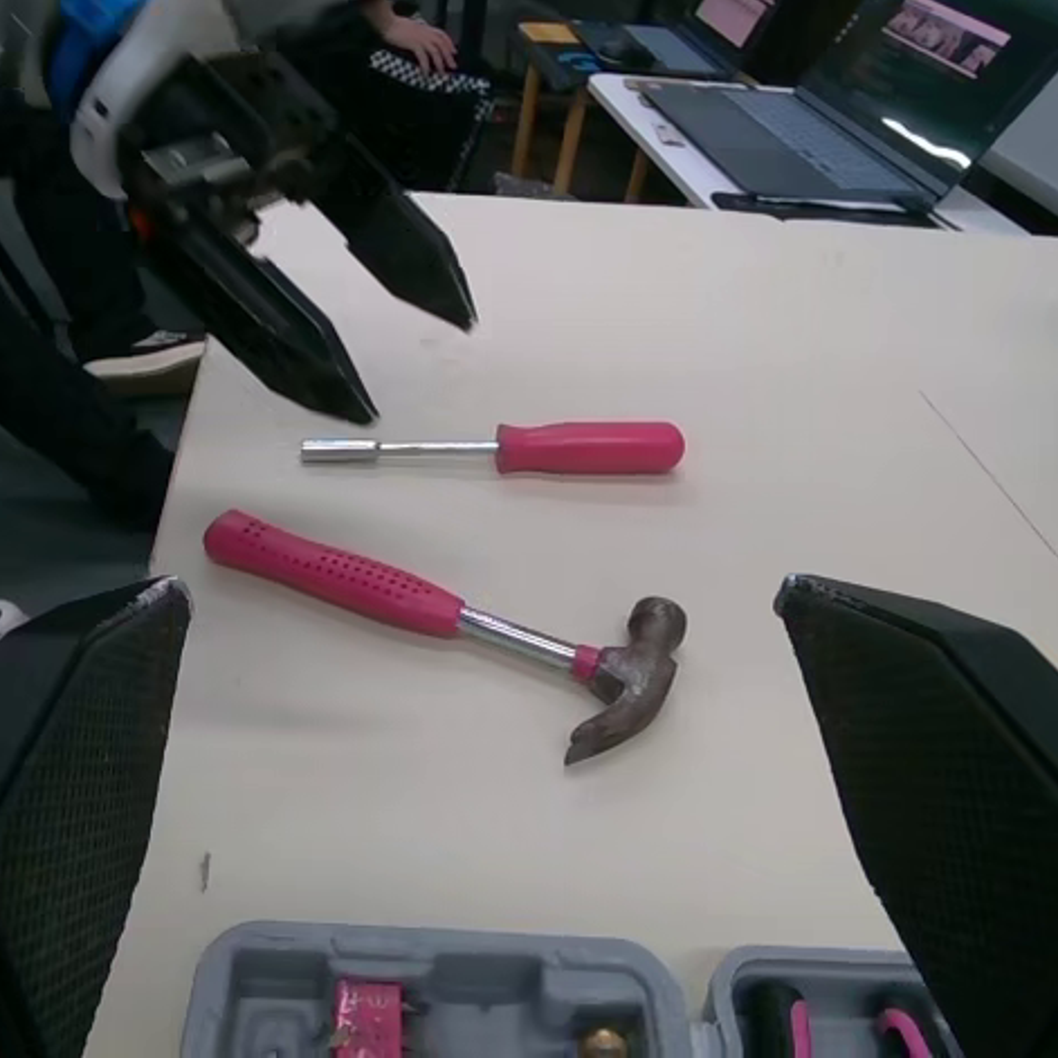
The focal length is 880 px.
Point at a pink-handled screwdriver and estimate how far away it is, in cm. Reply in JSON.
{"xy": [567, 445], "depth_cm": 38.9}
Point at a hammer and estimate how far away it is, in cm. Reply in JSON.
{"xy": [632, 675], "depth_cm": 29.4}
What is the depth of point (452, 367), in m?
0.460
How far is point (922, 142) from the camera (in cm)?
91.4
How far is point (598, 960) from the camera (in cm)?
21.8
